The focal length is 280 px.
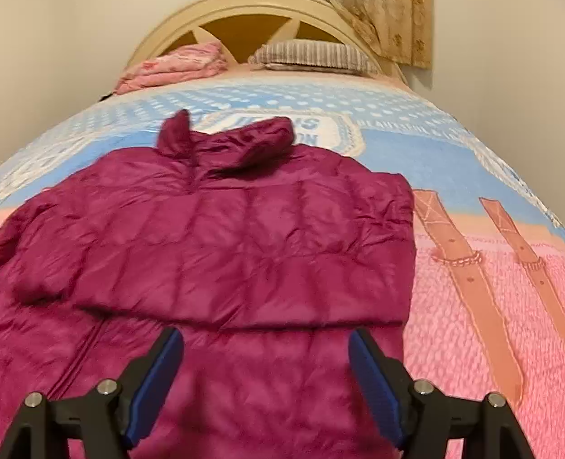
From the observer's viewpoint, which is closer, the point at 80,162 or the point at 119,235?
the point at 119,235

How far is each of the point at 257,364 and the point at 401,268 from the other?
10.8cm

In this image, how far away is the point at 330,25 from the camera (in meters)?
1.291

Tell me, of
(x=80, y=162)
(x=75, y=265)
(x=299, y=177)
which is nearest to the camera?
(x=75, y=265)

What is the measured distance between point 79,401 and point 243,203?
189 millimetres

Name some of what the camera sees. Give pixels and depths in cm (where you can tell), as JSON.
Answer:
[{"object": "magenta quilted puffer jacket", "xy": [226, 240]}, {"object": "striped pillow", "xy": [313, 55], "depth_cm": 118.4}]

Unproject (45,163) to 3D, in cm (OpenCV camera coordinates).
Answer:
(-53.0, -17.1, 44.7)

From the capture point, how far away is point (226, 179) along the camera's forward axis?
278 millimetres

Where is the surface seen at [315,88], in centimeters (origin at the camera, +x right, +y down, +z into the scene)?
(10.8, -44.5, 79.3)

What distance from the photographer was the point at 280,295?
158 millimetres

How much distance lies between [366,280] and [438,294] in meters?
0.073

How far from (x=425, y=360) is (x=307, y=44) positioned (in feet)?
4.839

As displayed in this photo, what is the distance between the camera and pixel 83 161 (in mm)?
401

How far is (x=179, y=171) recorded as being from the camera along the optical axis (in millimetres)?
290

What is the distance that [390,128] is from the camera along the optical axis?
1.642 feet

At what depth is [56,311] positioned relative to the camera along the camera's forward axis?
0.453 ft

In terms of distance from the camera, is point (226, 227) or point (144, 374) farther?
point (226, 227)

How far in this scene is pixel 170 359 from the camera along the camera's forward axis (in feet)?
0.287
